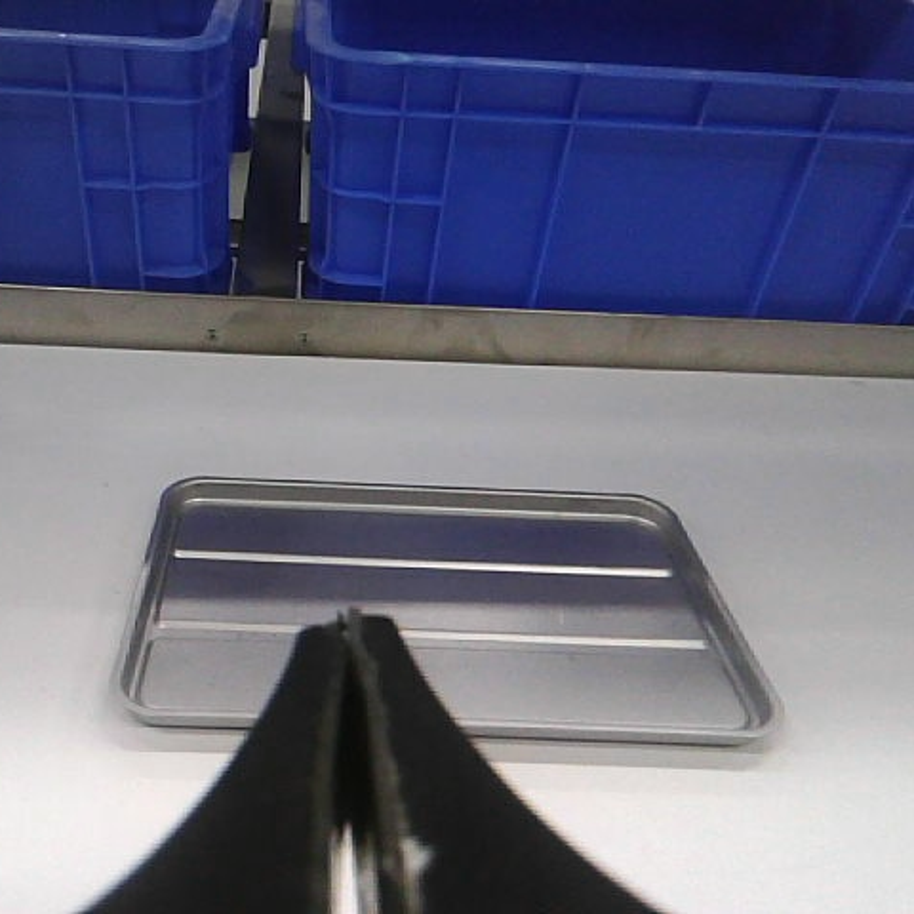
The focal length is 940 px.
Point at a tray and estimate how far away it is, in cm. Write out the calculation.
Location: (440, 606)
Edges: (132, 600), (735, 623)
Size in pixels = sqrt((735 - 132)^2 + (623 - 600)^2) = 603 px
Actual size ≈ 23.7 cm
Depth = focal length * actual size / size in pixels = 940 * 23.7 / 603 = 36.9 cm
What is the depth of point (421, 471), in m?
0.472
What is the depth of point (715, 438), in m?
0.516
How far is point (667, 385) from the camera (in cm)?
56.7
